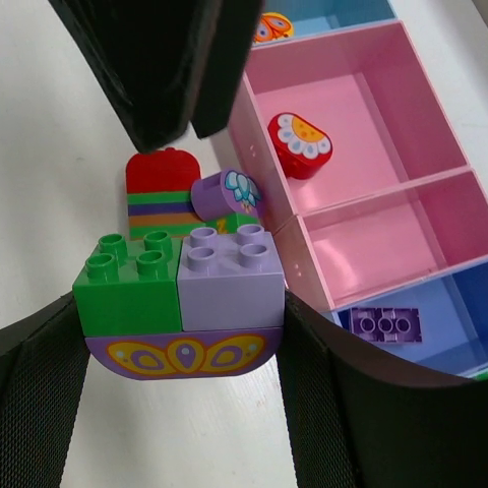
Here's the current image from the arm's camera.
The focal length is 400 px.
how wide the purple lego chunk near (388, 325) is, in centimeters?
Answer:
It measures about 3.1 cm.
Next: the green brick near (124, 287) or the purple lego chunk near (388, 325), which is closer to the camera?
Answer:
The green brick is the nearer one.
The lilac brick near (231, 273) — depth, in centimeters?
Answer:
It's roughly 11.7 cm from the lens.
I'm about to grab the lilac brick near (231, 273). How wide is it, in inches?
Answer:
It's about 1.2 in across.
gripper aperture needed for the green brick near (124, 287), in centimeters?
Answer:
It's about 3.1 cm across.
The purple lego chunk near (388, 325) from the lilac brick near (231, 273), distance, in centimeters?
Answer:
Close to 28.0 cm.
